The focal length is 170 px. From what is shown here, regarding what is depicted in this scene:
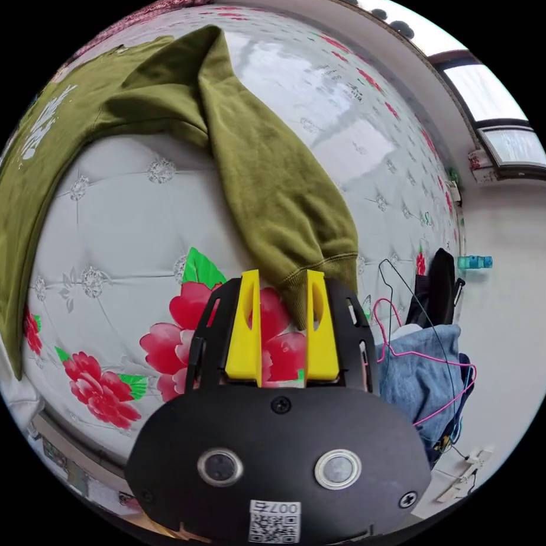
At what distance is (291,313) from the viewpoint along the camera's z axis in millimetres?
160

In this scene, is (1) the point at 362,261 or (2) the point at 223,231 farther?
(1) the point at 362,261

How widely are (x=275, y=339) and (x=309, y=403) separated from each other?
11.8 centimetres

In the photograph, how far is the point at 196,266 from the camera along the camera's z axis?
131mm

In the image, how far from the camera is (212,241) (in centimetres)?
13.6

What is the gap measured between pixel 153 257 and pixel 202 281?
0.048 m

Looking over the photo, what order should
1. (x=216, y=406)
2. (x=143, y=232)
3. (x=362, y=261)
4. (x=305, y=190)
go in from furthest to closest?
(x=362, y=261) → (x=305, y=190) → (x=143, y=232) → (x=216, y=406)

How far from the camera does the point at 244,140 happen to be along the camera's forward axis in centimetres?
12.3

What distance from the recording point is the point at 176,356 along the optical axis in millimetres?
123

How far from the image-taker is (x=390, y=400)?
6.04 inches

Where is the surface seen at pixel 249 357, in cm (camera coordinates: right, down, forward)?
(-1.0, 3.5, 6.4)

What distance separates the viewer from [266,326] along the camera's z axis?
15.5 centimetres

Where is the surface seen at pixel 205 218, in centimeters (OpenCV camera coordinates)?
(-5.8, -4.7, 13.3)

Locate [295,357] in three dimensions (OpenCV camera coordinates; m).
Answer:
(0.024, 0.092, 0.166)

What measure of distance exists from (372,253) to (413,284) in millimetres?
161

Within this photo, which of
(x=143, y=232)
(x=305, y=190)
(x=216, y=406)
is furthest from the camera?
(x=305, y=190)

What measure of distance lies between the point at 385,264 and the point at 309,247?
155mm

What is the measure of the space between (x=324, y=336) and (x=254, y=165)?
0.146 metres

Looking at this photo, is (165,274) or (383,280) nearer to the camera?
(165,274)

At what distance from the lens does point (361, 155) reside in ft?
0.658

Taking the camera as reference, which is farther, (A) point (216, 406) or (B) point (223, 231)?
(B) point (223, 231)

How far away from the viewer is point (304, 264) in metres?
0.148

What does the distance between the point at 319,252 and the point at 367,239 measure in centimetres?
9.9
